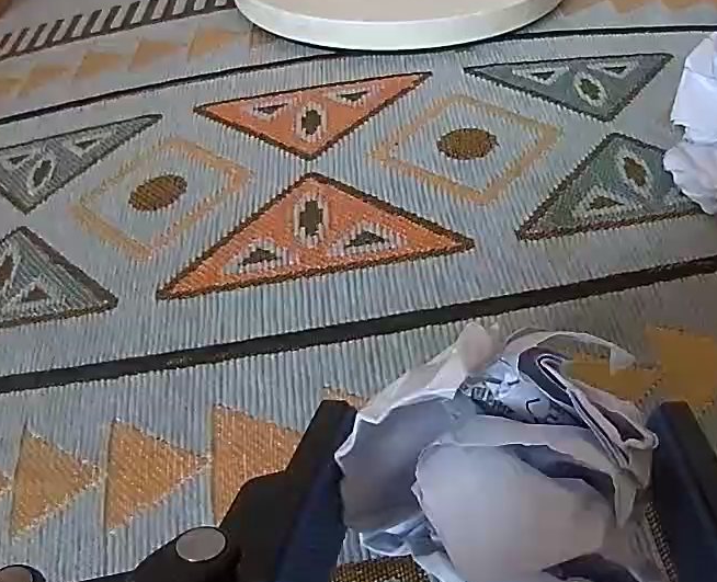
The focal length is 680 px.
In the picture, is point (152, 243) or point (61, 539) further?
point (152, 243)

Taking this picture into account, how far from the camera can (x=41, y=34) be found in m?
0.297

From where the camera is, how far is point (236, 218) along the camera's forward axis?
7.78 inches

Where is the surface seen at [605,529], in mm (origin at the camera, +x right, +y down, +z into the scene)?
(34, 35, 88)

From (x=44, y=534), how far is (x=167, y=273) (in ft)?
0.263

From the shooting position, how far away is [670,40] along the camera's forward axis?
247mm

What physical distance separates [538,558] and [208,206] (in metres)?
0.149

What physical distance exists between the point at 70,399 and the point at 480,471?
0.115 m

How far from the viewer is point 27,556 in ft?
0.443

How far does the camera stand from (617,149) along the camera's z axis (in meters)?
0.203

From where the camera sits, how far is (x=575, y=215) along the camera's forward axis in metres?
0.186

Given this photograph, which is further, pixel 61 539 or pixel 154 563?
pixel 61 539

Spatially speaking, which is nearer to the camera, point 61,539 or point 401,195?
point 61,539

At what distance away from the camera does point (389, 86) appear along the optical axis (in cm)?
23.5

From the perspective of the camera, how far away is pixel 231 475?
146 millimetres

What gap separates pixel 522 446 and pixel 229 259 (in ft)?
0.382

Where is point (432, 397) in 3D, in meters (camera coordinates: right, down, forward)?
(0.010, 0.015, 0.096)

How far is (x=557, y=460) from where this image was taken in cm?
9.1

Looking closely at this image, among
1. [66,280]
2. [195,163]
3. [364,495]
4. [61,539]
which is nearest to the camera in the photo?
[364,495]

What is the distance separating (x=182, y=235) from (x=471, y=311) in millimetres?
88

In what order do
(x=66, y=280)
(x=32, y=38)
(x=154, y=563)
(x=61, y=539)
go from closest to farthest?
(x=154, y=563), (x=61, y=539), (x=66, y=280), (x=32, y=38)

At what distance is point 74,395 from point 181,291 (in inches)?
1.63

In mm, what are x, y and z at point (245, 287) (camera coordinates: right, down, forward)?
(-31, -1, 180)
